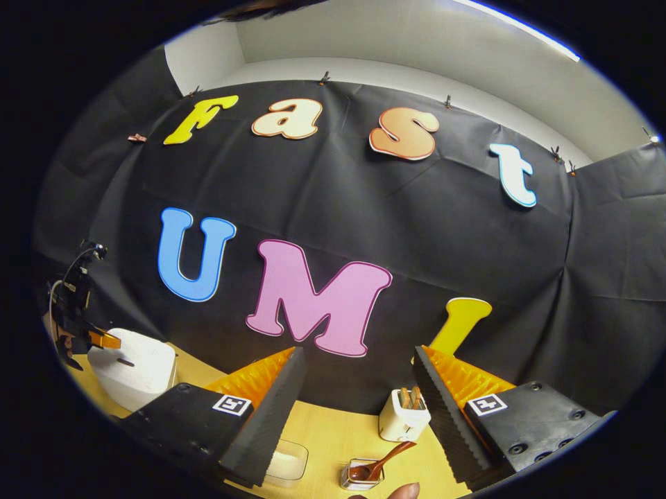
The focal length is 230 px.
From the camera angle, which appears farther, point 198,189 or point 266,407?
point 198,189

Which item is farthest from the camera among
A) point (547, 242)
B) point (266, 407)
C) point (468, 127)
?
point (468, 127)

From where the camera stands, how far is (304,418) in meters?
0.542

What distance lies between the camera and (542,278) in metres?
0.497

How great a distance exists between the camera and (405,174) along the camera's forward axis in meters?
0.561

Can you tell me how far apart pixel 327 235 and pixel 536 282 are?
70.8cm

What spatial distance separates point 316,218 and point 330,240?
0.076 metres

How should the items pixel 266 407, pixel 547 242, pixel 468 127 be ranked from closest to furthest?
pixel 266 407 < pixel 547 242 < pixel 468 127

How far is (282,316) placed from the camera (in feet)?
1.868

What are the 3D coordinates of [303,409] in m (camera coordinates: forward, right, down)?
(0.598, -0.127, 0.646)

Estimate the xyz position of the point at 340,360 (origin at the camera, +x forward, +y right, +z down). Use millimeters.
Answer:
(580, 16, 369)

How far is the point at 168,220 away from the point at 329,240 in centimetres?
55.5

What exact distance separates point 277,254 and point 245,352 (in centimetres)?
39.4

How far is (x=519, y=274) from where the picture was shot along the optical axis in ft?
1.674

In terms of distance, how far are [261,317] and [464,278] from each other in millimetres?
580

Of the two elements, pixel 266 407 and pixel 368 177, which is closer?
pixel 266 407

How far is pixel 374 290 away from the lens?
1.797 ft

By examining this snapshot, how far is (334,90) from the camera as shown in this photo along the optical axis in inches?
24.67

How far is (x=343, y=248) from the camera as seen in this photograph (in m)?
0.559

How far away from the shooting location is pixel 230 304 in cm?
58.8

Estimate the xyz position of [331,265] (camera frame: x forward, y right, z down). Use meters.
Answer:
(0.558, -0.005, 0.047)

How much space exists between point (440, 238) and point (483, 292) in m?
0.230

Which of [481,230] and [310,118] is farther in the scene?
[310,118]
